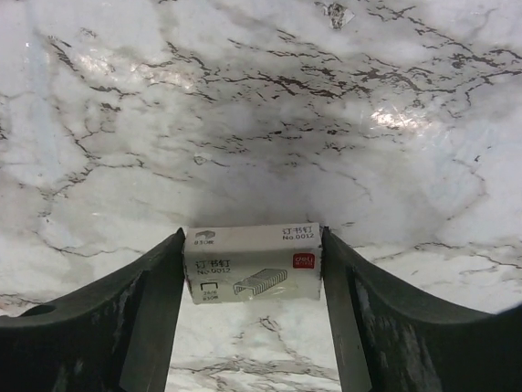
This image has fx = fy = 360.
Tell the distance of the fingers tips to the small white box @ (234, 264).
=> 1.4 centimetres
